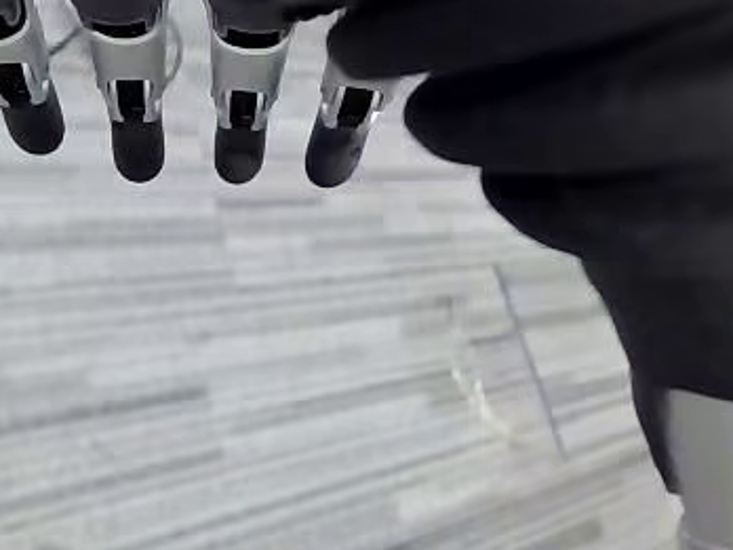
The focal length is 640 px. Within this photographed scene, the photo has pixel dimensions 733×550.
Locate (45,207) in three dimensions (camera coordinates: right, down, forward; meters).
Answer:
(-0.358, -0.076, 0.663)

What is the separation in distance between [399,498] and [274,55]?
75.2 cm

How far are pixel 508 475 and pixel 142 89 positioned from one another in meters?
0.934

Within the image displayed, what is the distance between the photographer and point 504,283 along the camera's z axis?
3.643 ft

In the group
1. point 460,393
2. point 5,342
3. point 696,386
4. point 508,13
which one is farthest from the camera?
point 460,393

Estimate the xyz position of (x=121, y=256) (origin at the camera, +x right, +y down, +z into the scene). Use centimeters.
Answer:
(-28.4, -2.2, 70.3)

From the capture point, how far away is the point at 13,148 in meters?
0.659

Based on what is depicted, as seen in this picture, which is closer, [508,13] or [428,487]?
[508,13]

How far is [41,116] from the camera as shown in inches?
5.59

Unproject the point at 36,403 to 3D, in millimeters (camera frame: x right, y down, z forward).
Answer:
(-329, 129, 600)

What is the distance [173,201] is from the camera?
2.522ft

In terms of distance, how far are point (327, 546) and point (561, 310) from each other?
62.4 cm

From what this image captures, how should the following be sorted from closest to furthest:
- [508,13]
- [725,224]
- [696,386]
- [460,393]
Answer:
[508,13] < [725,224] < [696,386] < [460,393]

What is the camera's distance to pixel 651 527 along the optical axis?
44.42 inches

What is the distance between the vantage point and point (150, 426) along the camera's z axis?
0.666 m

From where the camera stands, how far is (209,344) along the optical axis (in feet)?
2.429

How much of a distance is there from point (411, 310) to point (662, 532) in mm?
574

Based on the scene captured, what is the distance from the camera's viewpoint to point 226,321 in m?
0.763

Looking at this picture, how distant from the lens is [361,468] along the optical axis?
81.9 centimetres

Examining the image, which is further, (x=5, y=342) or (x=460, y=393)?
(x=460, y=393)

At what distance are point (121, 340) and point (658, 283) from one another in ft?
2.149

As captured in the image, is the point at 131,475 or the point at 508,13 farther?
the point at 131,475

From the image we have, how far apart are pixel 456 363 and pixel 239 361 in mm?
362
